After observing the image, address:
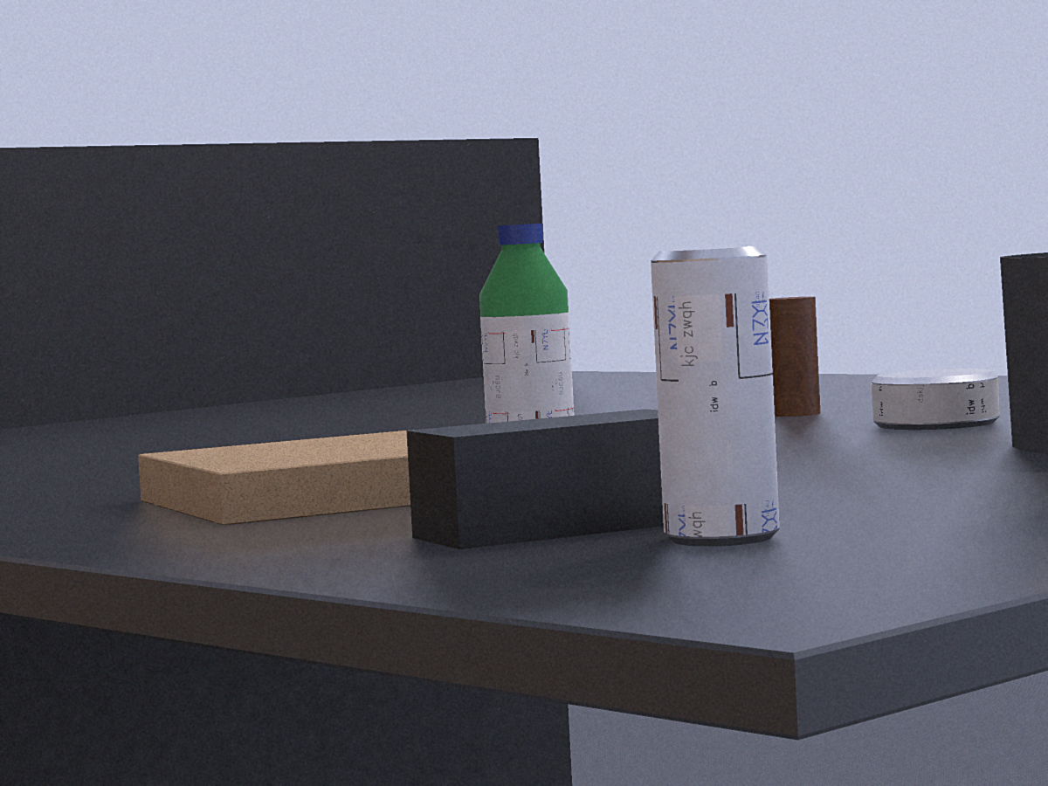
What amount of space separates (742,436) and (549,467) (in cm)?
10.6

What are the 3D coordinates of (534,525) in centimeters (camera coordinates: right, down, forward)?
(0.5, 6.3, 114.2)

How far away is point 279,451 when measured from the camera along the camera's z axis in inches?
54.27

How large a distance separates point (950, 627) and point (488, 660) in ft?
0.584

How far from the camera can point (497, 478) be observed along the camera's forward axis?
1.133 meters

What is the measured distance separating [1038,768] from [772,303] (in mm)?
2867

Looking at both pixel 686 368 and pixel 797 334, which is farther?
pixel 797 334

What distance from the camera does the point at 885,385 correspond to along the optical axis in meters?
1.618

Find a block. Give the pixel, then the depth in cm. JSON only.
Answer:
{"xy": [535, 479], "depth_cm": 114.1}

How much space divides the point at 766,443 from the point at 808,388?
26.87 inches

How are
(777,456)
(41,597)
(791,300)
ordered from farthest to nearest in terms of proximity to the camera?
(791,300)
(777,456)
(41,597)

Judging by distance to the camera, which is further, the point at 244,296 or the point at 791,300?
the point at 244,296

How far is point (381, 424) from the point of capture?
190.3 centimetres

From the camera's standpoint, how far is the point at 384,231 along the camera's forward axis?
235.0cm

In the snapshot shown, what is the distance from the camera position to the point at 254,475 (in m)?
1.278

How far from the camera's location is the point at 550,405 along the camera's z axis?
1614mm

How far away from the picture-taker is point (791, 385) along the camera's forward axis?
176.6cm

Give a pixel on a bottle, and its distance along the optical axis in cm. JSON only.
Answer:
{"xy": [525, 332], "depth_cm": 160.7}

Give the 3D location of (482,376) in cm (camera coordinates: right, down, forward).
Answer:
(-4.2, -1.6, 243.9)
